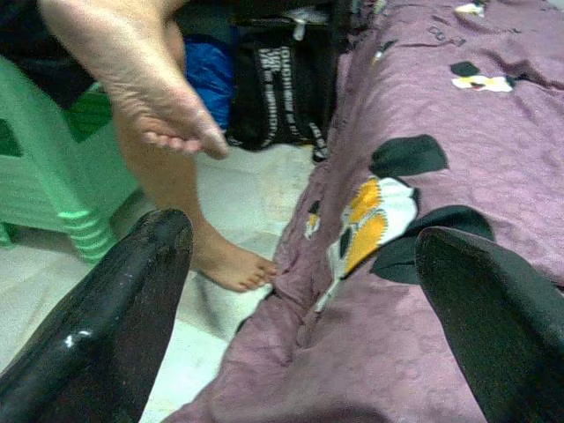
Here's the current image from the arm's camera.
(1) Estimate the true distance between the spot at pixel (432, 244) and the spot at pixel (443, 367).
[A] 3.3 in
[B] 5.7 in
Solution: [B] 5.7 in
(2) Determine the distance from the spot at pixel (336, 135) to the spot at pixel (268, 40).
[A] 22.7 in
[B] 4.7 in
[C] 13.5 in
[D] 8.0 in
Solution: [C] 13.5 in
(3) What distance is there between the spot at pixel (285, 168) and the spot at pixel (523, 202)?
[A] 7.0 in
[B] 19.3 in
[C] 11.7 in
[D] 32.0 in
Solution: [D] 32.0 in
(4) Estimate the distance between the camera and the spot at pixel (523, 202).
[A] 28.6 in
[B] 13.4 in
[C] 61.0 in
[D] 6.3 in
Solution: [B] 13.4 in
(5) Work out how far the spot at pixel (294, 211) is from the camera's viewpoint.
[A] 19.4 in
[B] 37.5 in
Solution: [B] 37.5 in
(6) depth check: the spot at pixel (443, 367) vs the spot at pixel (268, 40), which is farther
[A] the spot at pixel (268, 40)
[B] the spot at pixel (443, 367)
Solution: [A] the spot at pixel (268, 40)
